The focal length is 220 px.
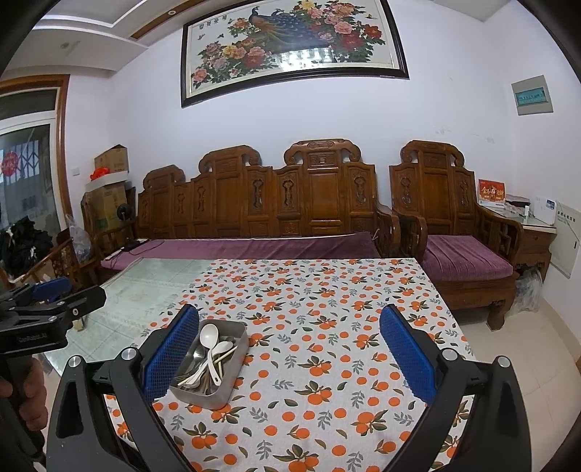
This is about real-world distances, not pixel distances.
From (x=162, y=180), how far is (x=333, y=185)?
147.5cm

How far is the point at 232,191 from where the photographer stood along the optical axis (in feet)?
5.228

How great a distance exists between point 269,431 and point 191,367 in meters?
0.228

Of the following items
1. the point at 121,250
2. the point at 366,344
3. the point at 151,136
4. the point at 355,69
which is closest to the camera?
the point at 366,344

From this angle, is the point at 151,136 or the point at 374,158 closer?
the point at 374,158

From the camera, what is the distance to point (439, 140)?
1.200 metres

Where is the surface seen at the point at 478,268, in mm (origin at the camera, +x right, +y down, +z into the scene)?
(903, 113, 781)

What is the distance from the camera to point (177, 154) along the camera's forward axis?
5.442 feet

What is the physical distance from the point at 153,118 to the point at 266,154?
49.51 inches

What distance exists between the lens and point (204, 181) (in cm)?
163.7

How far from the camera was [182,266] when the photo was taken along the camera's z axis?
924mm

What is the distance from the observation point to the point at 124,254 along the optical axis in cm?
143.4

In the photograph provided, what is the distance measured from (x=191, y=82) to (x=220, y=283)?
1.750 metres

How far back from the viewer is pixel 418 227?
854 mm

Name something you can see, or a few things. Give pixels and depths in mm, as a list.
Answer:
- tray (227, 390): 335 mm

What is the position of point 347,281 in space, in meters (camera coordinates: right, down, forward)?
(0.190, 0.119, 0.702)

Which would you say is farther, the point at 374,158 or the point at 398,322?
the point at 374,158

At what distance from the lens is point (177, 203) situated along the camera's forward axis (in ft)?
5.639
